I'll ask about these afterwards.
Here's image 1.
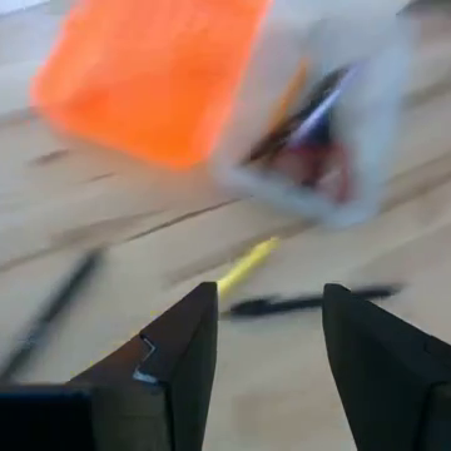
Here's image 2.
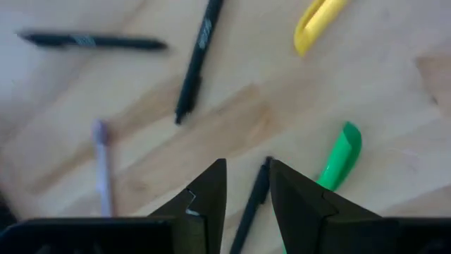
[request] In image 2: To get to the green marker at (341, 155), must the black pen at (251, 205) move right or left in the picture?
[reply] right
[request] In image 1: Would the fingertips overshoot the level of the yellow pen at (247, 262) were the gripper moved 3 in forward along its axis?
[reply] no
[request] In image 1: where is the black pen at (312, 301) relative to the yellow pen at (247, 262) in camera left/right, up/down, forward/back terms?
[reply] right: 1.9 in, down: 1.2 in and forward: 0.2 in
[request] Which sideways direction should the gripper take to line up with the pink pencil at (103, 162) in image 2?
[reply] left
